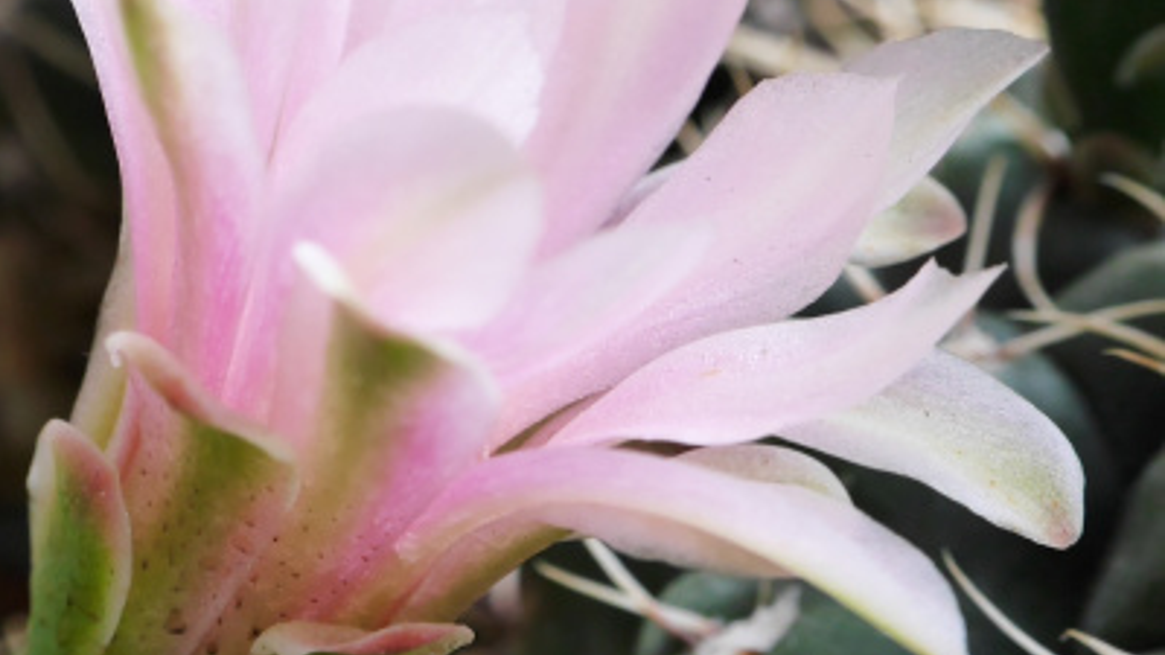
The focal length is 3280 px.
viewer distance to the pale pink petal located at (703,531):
0.119m
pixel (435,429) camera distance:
0.120m
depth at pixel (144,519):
0.131m
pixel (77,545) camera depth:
0.130m
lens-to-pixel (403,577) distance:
0.130m
